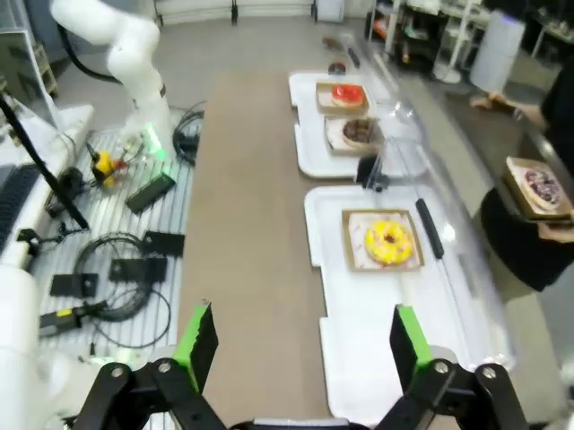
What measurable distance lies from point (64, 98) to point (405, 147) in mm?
3406

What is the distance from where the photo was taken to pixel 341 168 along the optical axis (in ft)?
2.379

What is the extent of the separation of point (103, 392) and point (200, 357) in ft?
0.136

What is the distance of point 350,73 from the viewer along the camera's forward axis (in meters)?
0.987

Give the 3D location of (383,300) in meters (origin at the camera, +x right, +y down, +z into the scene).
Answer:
(0.163, 0.139, 0.550)

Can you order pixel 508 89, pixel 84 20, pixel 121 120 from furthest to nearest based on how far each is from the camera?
pixel 508 89 → pixel 121 120 → pixel 84 20

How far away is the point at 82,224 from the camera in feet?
2.253

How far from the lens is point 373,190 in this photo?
26.69 inches

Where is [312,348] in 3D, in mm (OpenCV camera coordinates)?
(35, 206, 502)

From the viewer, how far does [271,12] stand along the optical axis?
3.562 metres

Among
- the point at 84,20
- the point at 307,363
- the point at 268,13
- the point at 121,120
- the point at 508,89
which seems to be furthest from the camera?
the point at 268,13

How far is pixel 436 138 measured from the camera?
2262 mm

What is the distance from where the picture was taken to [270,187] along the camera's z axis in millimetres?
709

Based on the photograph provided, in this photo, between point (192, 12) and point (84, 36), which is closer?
point (84, 36)

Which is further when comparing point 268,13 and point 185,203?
point 268,13

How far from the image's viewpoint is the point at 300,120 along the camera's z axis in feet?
2.710

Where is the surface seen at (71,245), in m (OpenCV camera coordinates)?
(-0.612, 0.066, 0.761)

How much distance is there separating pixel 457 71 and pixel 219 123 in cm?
321.4

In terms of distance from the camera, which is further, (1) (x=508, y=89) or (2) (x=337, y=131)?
(1) (x=508, y=89)

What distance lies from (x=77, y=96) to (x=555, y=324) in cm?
424.1

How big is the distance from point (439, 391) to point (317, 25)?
4.120 meters

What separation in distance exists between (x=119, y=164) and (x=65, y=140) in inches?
11.40

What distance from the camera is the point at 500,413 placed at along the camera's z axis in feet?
0.211
